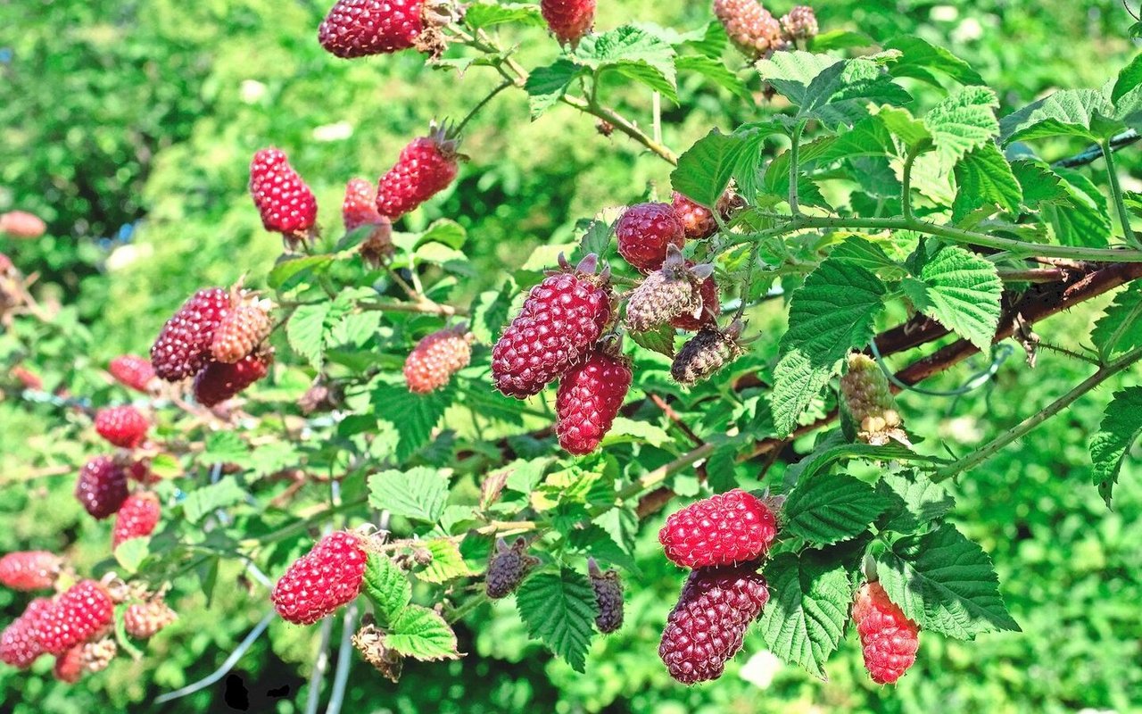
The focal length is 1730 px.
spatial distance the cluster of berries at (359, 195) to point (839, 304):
32.3 cm
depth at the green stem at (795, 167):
52.3 cm
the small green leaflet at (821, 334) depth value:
51.1 cm
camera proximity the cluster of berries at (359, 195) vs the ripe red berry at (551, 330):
The ripe red berry
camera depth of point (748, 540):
51.0 cm
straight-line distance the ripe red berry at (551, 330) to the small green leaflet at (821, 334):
8.4 cm
